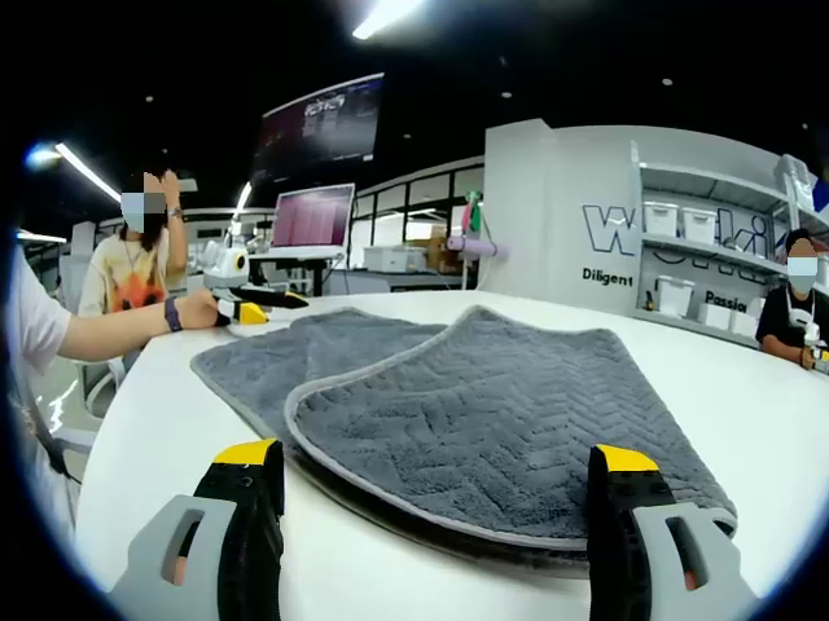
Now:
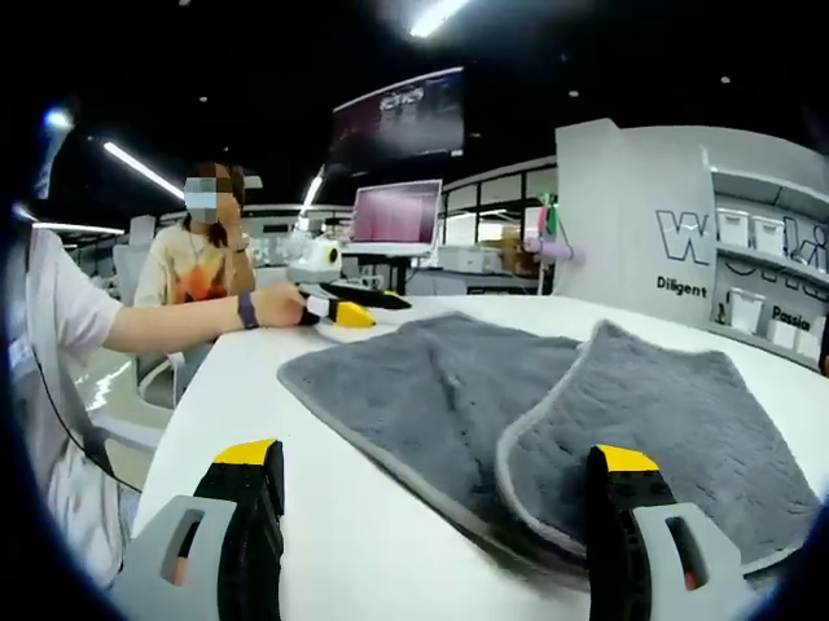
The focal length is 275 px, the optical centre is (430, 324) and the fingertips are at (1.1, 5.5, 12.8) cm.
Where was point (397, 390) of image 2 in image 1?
[268, 369]
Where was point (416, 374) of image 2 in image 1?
[292, 358]
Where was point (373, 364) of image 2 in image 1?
[260, 351]
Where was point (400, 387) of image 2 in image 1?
[273, 367]
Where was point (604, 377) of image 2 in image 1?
[460, 356]
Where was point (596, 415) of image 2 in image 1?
[424, 384]
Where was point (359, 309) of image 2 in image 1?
[257, 309]
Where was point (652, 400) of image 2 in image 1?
[497, 372]
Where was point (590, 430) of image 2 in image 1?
[408, 393]
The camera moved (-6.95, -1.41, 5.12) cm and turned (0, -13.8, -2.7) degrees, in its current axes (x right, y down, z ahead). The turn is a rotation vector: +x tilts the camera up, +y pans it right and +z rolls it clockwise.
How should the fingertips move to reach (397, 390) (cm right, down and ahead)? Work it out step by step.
Same point in image 1: (268, 369)
Lens distortion: too large to triangulate
Depth ~ 20.7 cm
Right of the camera = (x - centre x) * depth / focal length = (397 - 430) * 20.7 / 275 = -2.5 cm
Down from the camera = (y - centre y) * depth / focal length = (390 - 324) * 20.7 / 275 = 5.0 cm
From the fingertips = (right, down, depth) - fingertips = (-2.5, 5.0, 20.7) - (1.1, 5.5, 12.8) = (-3.6, -0.5, 7.9) cm
Between the fingers? no
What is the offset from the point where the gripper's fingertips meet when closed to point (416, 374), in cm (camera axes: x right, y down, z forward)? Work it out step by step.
Same point in image 1: (292, 358)
Lens distortion: too large to triangulate
Depth ~ 23.2 cm
Right of the camera = (x - centre x) * depth / focal length = (416 - 430) * 23.2 / 275 = -1.2 cm
Down from the camera = (y - centre y) * depth / focal length = (374 - 324) * 23.2 / 275 = 4.2 cm
From the fingertips = (right, down, depth) - fingertips = (-1.2, 4.2, 23.2) - (1.1, 5.5, 12.8) = (-2.3, -1.3, 10.4) cm
Between the fingers? no
